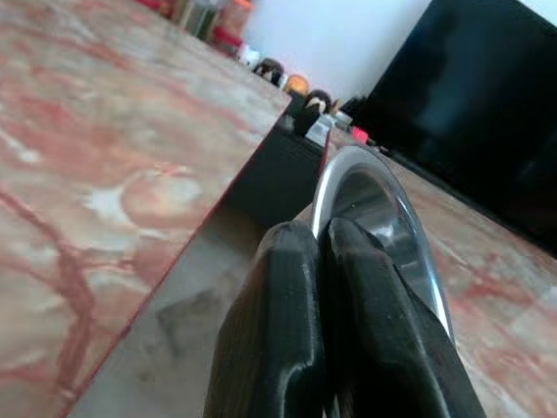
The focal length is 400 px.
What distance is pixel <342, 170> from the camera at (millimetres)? 129 mm.
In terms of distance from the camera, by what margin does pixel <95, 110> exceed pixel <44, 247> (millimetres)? 161 mm.
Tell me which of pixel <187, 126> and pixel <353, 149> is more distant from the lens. Pixel <187, 126>.
